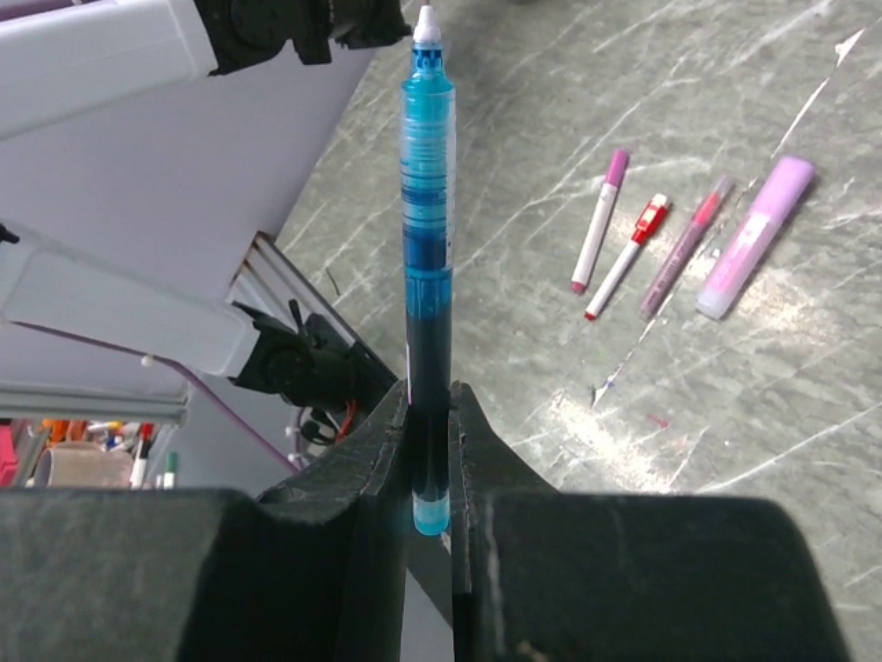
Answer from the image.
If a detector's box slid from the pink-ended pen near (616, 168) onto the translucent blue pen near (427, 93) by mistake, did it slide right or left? left
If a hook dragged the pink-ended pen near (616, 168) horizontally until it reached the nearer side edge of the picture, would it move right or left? right
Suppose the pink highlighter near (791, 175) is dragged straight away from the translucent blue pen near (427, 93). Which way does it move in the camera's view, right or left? right
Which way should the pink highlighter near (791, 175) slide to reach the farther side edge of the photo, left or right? left
